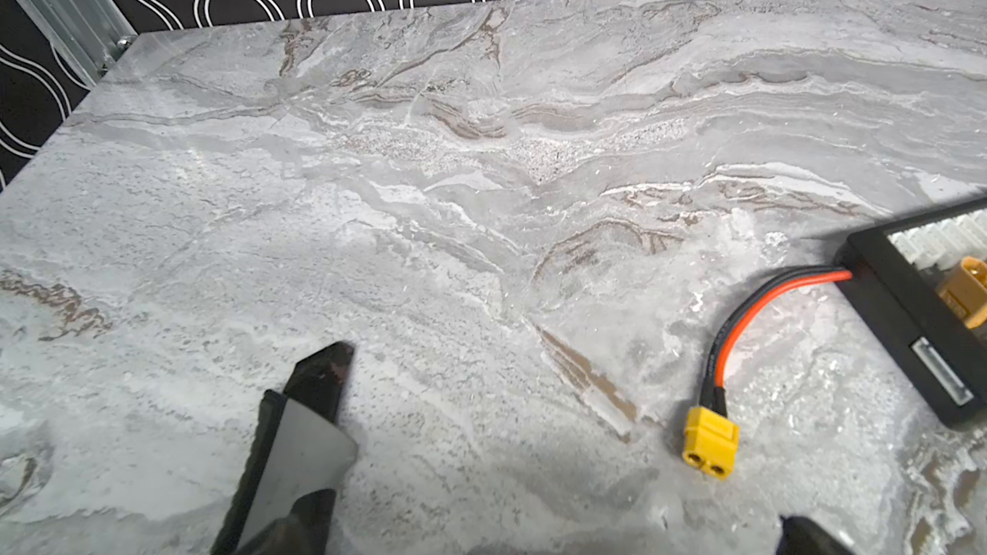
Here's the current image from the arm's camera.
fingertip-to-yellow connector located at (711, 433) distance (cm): 7.2
